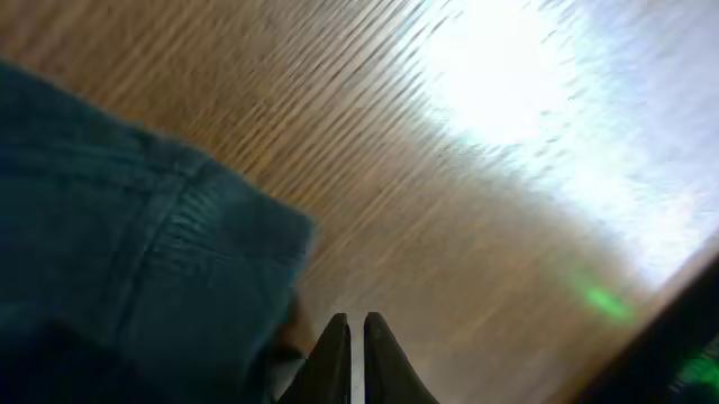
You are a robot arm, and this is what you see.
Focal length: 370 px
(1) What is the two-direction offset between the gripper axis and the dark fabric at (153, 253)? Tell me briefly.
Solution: Go 5.1 centimeters to the left and 2.1 centimeters up.
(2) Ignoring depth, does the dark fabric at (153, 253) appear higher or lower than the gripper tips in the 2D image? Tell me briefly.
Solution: The dark fabric at (153, 253) is higher in the 2D image.
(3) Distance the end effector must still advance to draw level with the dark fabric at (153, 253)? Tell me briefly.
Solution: Roughly 0.5 centimeters.
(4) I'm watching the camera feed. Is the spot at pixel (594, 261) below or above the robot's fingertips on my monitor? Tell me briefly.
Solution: The spot at pixel (594, 261) appears above the robot's fingertips in the picture.
